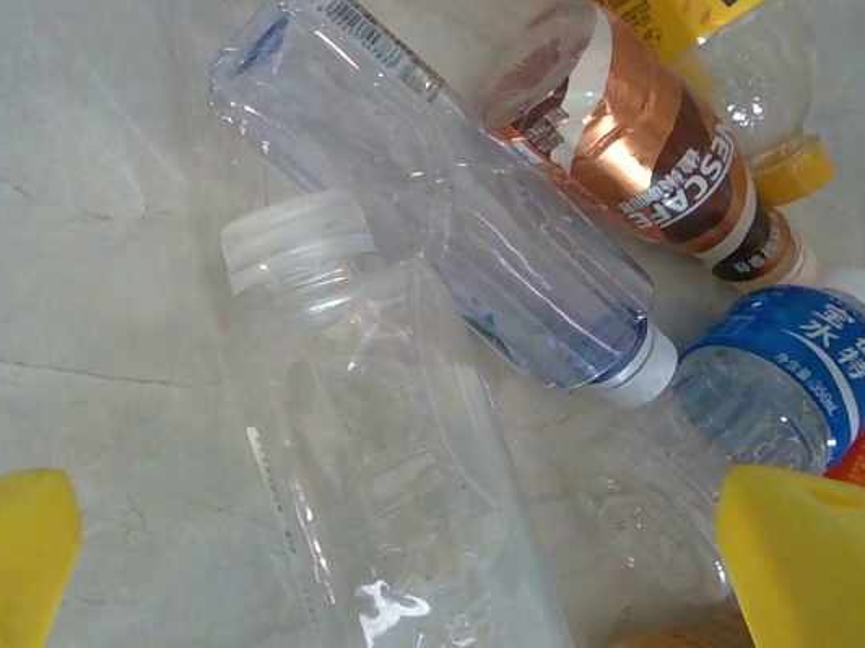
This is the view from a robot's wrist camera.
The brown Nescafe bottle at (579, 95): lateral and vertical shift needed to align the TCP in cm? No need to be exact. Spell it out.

Six centimetres to the right and three centimetres up

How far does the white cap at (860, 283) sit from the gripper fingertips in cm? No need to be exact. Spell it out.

Twenty-six centimetres

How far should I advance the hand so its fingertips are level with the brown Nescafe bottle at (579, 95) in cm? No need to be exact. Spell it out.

Fourteen centimetres

